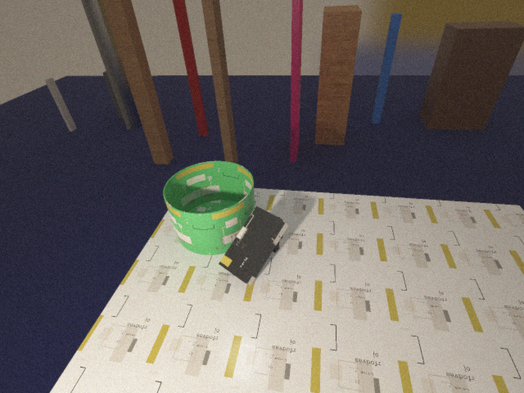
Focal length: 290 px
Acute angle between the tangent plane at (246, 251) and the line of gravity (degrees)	60
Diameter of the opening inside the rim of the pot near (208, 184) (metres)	0.237
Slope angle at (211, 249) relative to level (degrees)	89
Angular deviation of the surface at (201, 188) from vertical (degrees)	1
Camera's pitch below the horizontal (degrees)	38
